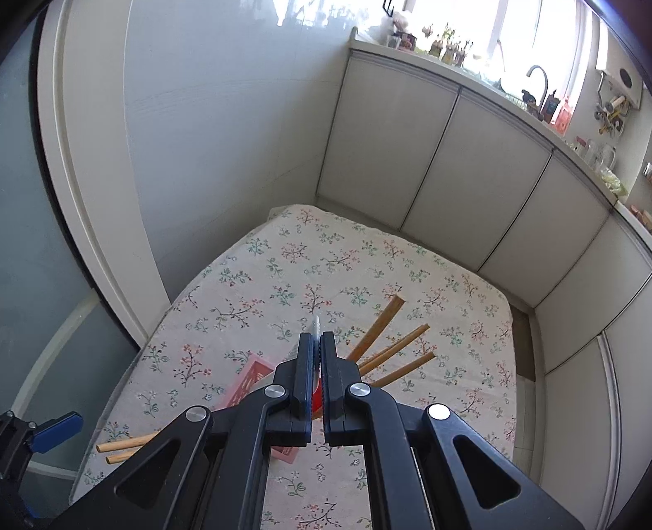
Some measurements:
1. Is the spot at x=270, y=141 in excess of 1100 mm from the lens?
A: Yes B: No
B
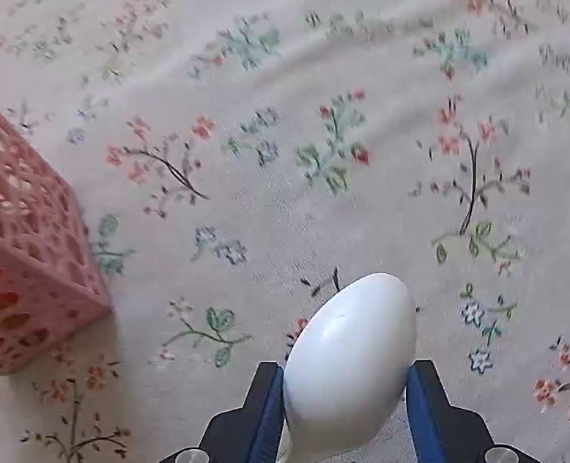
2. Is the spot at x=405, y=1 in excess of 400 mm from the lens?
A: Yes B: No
B
